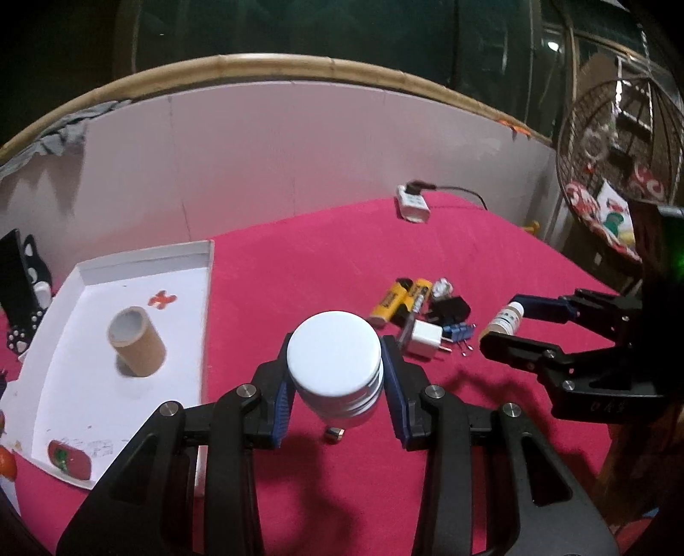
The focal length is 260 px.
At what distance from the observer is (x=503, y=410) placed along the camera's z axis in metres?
0.061

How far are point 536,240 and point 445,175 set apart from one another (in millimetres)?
305

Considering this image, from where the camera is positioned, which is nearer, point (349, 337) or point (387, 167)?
point (349, 337)

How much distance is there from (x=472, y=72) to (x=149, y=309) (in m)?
1.047

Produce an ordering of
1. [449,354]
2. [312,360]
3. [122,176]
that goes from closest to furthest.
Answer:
1. [312,360]
2. [449,354]
3. [122,176]

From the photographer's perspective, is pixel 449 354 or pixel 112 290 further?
pixel 112 290

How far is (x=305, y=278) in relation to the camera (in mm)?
331

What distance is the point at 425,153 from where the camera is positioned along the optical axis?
55.7 centimetres

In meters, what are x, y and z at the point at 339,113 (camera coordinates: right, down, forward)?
(0.002, -0.297, 0.400)

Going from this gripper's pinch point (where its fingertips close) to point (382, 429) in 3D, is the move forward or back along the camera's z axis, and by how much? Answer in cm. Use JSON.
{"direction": "forward", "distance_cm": 5.3}

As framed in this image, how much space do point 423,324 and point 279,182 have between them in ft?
1.081

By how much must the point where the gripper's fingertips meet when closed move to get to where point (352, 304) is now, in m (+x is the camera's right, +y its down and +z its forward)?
(0.017, -0.008, 0.167)

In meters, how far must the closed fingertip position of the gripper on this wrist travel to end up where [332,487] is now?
0.112

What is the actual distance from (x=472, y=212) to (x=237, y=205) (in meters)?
0.499

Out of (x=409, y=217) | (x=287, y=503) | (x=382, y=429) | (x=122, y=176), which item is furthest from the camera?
(x=409, y=217)

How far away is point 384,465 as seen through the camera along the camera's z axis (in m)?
0.159

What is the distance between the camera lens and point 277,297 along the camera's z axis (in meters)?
0.301

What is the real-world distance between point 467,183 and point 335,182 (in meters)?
0.481

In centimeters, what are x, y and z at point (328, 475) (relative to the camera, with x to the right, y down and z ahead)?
(-0.7, 14.0, 15.3)

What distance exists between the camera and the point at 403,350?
0.243m

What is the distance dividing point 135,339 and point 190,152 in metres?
0.281

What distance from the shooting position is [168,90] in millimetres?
257

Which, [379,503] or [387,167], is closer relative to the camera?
[379,503]

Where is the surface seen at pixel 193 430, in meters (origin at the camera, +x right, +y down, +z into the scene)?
(-0.043, 0.045, 0.061)

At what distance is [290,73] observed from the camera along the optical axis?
34.7cm

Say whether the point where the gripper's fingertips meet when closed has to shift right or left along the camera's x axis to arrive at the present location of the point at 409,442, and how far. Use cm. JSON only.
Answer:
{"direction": "right", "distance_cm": 2.1}

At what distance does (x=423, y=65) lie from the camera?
55.7 centimetres
